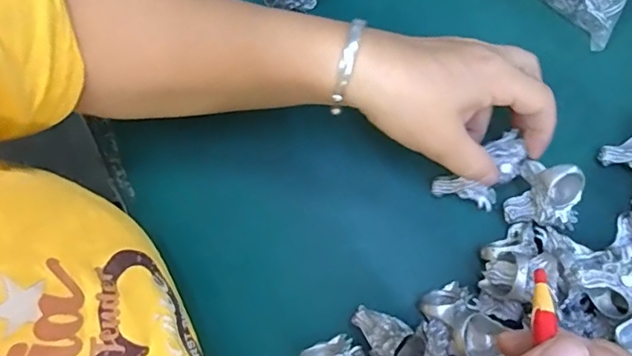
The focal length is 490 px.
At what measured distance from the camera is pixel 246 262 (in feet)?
1.085

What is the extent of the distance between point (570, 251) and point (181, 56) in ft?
0.803

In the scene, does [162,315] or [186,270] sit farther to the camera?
[186,270]

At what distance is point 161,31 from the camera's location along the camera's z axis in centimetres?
26.8

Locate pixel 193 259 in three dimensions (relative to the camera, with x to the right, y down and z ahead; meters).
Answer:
(-0.077, 0.051, 0.337)

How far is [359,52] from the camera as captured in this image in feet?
0.810

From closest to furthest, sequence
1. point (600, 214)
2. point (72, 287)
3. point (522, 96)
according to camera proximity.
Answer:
1. point (72, 287)
2. point (522, 96)
3. point (600, 214)

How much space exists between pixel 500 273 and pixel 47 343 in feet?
0.701

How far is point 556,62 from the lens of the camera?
329 millimetres

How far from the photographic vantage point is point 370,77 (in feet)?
0.802

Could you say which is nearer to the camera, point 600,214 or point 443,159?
point 443,159

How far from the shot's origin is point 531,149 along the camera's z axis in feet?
0.933

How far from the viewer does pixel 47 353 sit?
8.41 inches

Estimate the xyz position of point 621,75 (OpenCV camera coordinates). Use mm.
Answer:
(215, -72, 321)

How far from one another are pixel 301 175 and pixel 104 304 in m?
0.138

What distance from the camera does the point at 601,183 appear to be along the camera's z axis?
0.996 feet

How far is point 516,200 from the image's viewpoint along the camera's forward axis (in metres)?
0.291

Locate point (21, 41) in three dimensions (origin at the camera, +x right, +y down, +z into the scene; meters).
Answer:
(-0.128, -0.061, 0.230)

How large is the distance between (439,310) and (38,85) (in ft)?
0.767

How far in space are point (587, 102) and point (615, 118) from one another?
21 millimetres

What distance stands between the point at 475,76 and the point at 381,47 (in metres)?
0.051

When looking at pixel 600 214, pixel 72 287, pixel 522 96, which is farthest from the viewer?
pixel 600 214
